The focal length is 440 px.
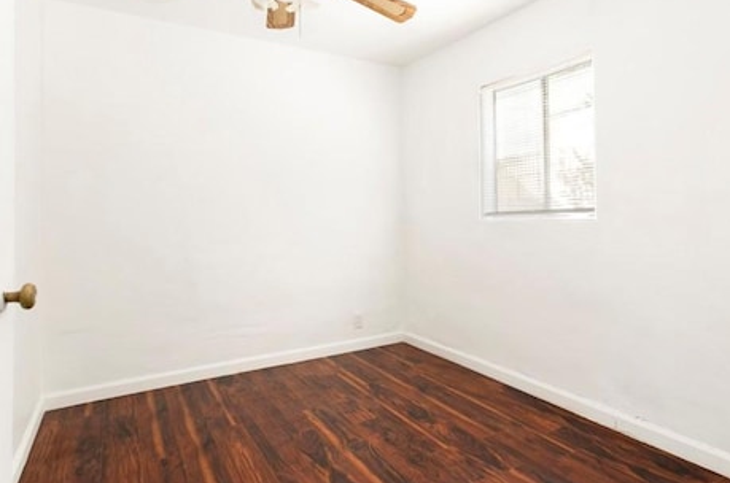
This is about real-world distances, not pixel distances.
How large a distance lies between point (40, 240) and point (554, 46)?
3.23 metres

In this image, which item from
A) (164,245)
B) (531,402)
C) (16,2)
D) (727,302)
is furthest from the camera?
(164,245)

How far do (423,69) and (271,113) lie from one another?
1327 millimetres

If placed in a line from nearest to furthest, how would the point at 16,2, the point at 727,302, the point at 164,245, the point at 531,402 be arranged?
1. the point at 727,302
2. the point at 16,2
3. the point at 531,402
4. the point at 164,245

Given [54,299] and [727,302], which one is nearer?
[727,302]

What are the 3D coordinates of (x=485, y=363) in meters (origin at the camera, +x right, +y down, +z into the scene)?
(0.87, 0.86, 3.12)

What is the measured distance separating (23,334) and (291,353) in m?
1.68

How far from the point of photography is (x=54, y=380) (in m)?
2.97

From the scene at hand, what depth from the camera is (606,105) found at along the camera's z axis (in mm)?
2195

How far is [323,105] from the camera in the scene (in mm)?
3649

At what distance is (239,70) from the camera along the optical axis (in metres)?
3.32

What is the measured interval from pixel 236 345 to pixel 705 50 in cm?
334

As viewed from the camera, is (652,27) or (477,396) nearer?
(652,27)

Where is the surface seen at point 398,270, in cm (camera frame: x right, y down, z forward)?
(32, 26, 404)

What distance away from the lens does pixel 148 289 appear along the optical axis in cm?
316

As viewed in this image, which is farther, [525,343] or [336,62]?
[336,62]

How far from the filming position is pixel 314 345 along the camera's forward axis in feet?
12.1

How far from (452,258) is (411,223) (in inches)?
24.8

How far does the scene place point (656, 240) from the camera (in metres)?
2.00

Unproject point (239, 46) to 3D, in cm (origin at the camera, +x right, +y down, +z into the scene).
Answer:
(-90, -143, 331)

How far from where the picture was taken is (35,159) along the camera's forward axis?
2.67 meters

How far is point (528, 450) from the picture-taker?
2090mm

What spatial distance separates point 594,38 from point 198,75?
2.59 m
